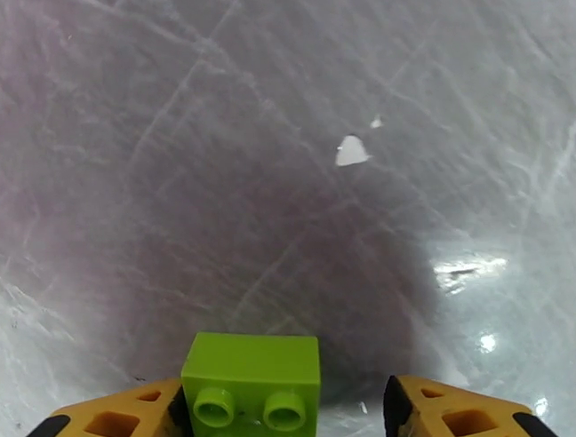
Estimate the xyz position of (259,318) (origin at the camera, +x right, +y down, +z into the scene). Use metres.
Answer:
(-0.007, 0.025, 0.092)

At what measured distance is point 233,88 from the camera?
0.253ft

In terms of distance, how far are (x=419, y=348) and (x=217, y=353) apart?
0.055 meters

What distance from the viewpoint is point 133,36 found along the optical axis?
2.90 inches

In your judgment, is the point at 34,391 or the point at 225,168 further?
the point at 34,391

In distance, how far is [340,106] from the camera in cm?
7.8

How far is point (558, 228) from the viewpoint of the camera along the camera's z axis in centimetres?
8.4

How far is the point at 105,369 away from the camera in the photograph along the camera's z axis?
0.100 metres

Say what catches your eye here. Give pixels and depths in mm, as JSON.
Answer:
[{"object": "bright green lego", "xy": [250, 395], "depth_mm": 75}]

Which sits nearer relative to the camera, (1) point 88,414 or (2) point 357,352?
(1) point 88,414

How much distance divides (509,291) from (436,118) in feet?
0.176

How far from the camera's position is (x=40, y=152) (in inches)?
3.21

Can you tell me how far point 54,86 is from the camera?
0.077 metres

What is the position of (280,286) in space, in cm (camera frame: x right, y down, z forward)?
(-0.2, 1.7, 9.0)

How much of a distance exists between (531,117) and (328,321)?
0.075 m

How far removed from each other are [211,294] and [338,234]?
0.114 ft

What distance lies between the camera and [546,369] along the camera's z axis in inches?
3.86
